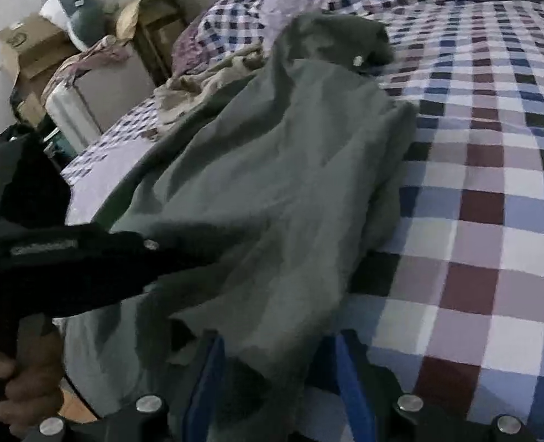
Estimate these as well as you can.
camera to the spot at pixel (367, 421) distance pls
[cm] 7.1
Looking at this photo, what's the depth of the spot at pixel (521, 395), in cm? 9.2
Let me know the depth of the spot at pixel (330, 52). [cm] 37.9
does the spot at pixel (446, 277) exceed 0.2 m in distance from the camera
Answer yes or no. No
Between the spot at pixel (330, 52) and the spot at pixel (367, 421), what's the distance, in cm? 40.5
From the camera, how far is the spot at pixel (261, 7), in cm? 88.0
